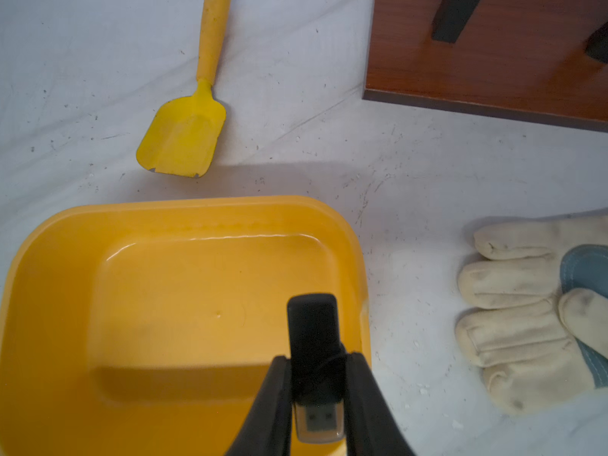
When the black flash drive at x=312, y=335 and the glove at x=527, y=315 are compared by distance to the camera, the closer is the black flash drive.
The range from the camera to the scoop at x=184, y=133 is 10.5 in.
The camera is separated from the storage box at x=200, y=203 by 7.6 in.
The camera's distance to point x=569, y=396 comes out to 7.9 in.
Going straight from the storage box at x=200, y=203 to the scoop at x=184, y=133 covers 4.4 in.
Ranking point x=41, y=392 and point x=87, y=184 by depth, the farther comes out as point x=87, y=184.
